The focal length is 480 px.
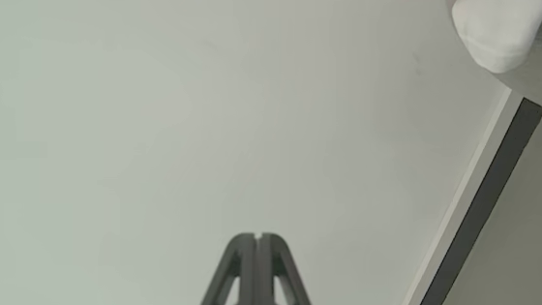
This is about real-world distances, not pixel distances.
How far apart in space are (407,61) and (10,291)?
0.681 m

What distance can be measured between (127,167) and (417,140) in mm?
417

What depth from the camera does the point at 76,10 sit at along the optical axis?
23.13 inches

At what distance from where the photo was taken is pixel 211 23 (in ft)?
2.008

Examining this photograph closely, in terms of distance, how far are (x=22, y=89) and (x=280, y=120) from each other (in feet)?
1.096

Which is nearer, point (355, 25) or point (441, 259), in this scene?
point (355, 25)

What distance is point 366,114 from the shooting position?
0.677 m

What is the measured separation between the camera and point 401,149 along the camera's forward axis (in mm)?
701

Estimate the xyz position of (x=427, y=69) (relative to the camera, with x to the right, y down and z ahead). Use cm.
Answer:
(20.9, -11.1, 66.6)

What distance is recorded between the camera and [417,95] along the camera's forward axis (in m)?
0.676

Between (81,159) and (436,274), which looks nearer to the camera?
(81,159)

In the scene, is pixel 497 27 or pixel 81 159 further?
pixel 81 159

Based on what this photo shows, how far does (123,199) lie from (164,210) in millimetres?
59

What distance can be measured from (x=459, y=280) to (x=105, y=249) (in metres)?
0.584

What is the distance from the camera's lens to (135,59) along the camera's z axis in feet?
2.017

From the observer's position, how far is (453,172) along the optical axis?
0.726 m

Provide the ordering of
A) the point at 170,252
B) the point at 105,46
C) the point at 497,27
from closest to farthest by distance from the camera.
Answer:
the point at 497,27
the point at 105,46
the point at 170,252

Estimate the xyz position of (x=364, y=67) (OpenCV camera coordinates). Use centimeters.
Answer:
(12.1, -11.1, 65.4)

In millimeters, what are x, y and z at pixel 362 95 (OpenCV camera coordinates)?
(122, -76, 666)

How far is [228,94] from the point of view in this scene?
2.111 ft

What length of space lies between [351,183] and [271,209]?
126 mm

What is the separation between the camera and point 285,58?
637mm

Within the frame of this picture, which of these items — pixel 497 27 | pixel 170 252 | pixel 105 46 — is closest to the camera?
pixel 497 27
